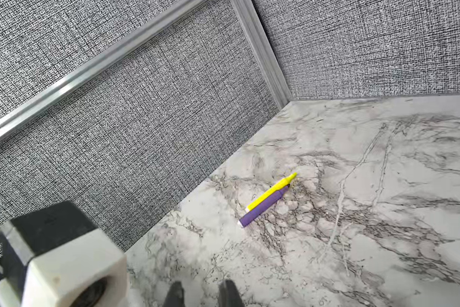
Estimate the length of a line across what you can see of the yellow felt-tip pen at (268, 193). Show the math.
True size ≈ 12.2 cm
Edge pixels: (246, 209), (297, 173)
Apparent size = √((297 - 246)² + (209 - 173)²) = 62 px
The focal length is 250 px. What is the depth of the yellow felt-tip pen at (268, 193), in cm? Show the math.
Distance = focal length · true size / apparent size = 250 · 12.2 / 62 = 49.2 cm
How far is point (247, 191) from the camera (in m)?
0.56
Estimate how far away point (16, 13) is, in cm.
55.4
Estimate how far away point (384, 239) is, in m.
0.32
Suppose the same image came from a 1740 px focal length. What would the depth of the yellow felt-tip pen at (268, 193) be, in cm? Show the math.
Distance = focal length · true size / apparent size = 1740 · 12.2 / 62 = 342.4 cm
